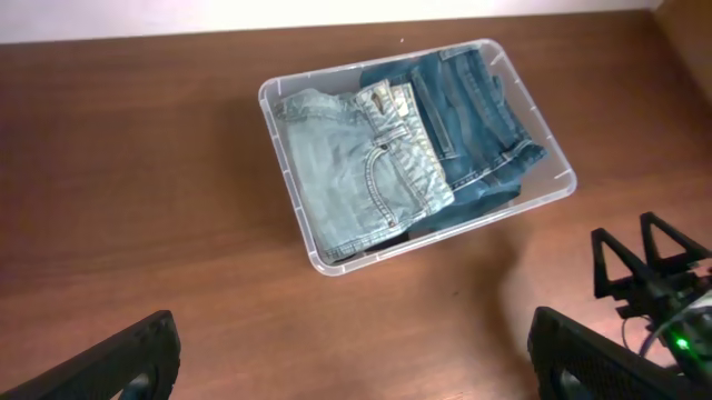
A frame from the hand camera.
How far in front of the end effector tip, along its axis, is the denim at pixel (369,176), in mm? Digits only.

369

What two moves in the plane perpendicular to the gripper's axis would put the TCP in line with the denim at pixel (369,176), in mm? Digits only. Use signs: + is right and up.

[17, -107]

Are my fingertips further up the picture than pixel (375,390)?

yes

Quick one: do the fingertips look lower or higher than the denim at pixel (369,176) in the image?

lower

